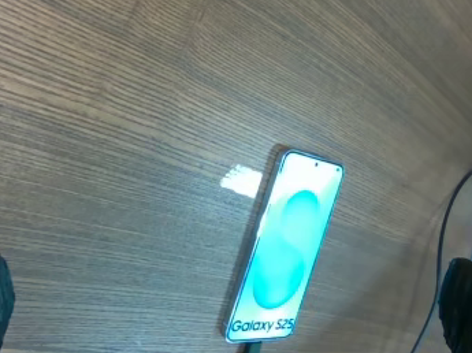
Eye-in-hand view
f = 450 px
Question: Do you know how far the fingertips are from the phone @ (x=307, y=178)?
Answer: around 9.5 inches

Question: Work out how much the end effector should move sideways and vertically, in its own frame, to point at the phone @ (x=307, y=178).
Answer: 2.2 inches to the right / 4.4 inches down

